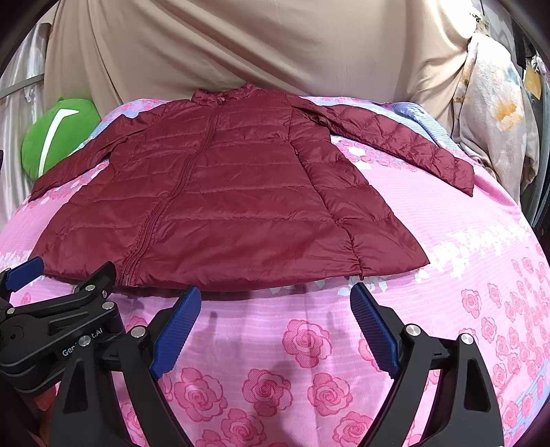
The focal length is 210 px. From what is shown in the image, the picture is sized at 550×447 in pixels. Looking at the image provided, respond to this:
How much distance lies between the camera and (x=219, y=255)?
17.0 cm

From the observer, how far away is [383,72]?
51.4cm

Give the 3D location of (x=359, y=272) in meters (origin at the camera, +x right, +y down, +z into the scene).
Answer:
(0.068, 0.034, 0.161)

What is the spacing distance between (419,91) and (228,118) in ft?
2.090

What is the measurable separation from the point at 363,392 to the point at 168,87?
2.788 feet

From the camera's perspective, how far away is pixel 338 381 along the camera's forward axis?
0.111 metres

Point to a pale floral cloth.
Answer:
(498,113)

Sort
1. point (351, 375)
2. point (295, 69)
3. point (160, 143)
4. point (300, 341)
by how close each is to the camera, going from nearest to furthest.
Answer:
point (351, 375)
point (300, 341)
point (160, 143)
point (295, 69)

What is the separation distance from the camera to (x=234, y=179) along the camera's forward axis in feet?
0.806

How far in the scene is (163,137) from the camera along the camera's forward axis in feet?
1.143

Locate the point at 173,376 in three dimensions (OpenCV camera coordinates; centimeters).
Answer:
(-7.1, 10.0, 10.9)

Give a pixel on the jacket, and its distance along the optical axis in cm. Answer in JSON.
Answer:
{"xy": [223, 206], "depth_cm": 21.3}

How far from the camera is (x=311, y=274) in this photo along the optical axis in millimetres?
157

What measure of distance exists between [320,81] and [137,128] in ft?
1.863

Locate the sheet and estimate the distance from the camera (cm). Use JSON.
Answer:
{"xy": [447, 275], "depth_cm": 18.2}

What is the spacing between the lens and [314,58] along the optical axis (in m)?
0.492

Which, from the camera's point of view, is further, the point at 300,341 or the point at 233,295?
the point at 233,295

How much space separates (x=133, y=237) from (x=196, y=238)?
0.074 metres

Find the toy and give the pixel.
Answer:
(58, 134)

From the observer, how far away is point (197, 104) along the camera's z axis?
47.2 cm
